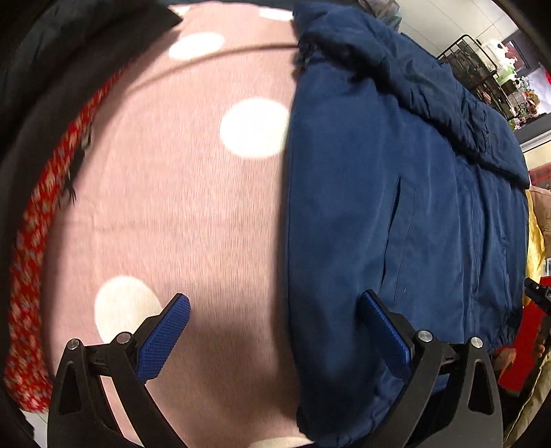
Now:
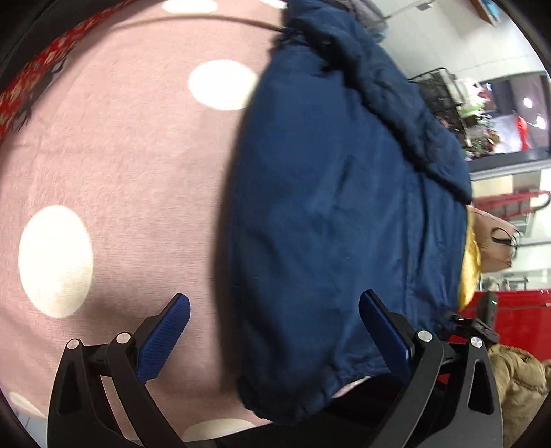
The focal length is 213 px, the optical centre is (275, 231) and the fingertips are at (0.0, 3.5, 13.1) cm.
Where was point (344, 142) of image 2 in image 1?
[390, 162]
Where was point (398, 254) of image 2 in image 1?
[459, 266]
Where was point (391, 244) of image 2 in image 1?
[451, 257]
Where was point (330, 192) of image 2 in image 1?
[381, 225]
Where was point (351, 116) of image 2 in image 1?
[392, 127]
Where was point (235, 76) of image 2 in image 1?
[265, 114]
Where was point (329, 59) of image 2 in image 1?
[355, 68]
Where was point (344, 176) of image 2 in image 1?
[396, 203]
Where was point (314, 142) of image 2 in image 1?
[358, 175]
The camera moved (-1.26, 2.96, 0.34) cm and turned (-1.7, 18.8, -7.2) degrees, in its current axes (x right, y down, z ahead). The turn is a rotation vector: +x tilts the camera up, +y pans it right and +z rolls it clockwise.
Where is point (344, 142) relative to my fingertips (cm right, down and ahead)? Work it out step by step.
In image 1: (390, 162)
Lens distortion: too large to triangulate
Depth by eye ≈ 19.1 cm
Right of the camera ≈ 6.9 cm
Down from the camera ≈ -8.9 cm
From the fingertips = (right, down, depth) - fingertips = (6.9, -8.9, 19.1) - (0.0, 3.5, 13.1) = (6.9, -12.4, 6.0) cm
Is that point where the fingertips would close? no
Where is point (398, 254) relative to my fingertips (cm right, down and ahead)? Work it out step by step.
In image 1: (459, 266)
Lens distortion: too large to triangulate
Depth by eye ≈ 24.7 cm
Right of the camera ≈ 16.2 cm
Down from the camera ≈ 3.0 cm
From the fingertips = (right, down, depth) - fingertips = (16.2, 3.0, 24.7) - (0.0, 3.5, 13.1) = (16.2, -0.5, 11.6) cm
Is that point where the fingertips would close? no
